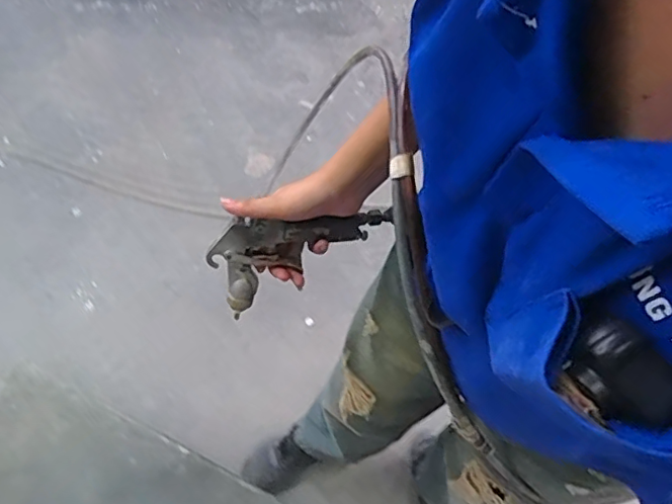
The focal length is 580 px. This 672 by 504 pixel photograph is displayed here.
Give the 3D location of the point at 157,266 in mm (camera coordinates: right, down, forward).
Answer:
(-479, 39, 1509)

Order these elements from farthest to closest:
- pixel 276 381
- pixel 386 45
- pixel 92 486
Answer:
pixel 386 45
pixel 276 381
pixel 92 486

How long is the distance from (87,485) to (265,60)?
1.519 m

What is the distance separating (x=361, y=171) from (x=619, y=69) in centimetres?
35.5

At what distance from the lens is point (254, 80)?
6.223 feet

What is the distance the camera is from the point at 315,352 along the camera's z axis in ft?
4.598

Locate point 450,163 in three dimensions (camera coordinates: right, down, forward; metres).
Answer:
(0.062, -0.049, 0.322)

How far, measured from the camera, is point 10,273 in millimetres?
1459

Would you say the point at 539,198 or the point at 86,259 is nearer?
the point at 539,198

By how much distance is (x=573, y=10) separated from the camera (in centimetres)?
20.4

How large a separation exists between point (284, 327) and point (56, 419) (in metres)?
0.620

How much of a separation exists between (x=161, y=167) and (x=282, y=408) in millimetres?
842

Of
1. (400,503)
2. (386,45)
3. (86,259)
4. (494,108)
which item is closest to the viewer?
(494,108)

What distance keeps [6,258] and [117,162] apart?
17.25 inches

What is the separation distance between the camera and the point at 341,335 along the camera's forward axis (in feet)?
4.619

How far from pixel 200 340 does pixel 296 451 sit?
1.238 ft

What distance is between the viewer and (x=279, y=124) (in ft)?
5.817

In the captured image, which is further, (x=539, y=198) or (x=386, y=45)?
(x=386, y=45)

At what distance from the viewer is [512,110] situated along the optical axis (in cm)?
25.8

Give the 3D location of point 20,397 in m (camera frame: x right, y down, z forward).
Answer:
(-0.536, 0.247, 0.941)

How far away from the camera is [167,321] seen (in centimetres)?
143.6

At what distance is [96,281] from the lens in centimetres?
148.0

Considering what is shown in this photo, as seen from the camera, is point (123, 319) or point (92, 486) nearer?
point (92, 486)
